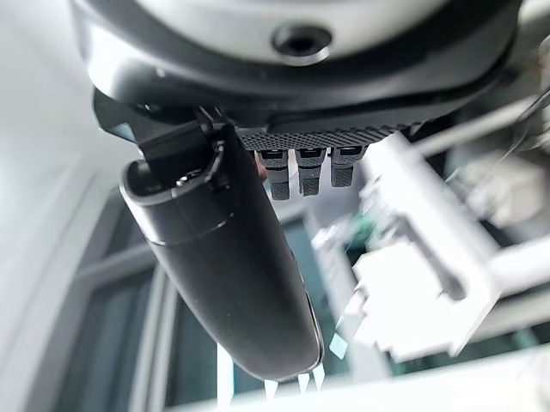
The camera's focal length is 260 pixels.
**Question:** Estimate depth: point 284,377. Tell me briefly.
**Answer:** In camera coordinates, point 284,377 has a depth of 0.12 metres.

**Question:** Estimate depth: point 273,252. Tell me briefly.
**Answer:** In camera coordinates, point 273,252 has a depth of 0.08 metres.

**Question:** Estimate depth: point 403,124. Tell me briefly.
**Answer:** In camera coordinates, point 403,124 has a depth of 0.06 metres.

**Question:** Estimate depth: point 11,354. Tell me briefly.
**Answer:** In camera coordinates, point 11,354 has a depth of 1.30 metres.

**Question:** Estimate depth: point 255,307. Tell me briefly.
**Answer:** In camera coordinates, point 255,307 has a depth of 0.08 metres.

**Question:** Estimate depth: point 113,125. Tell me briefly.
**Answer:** In camera coordinates, point 113,125 has a depth of 0.06 metres.

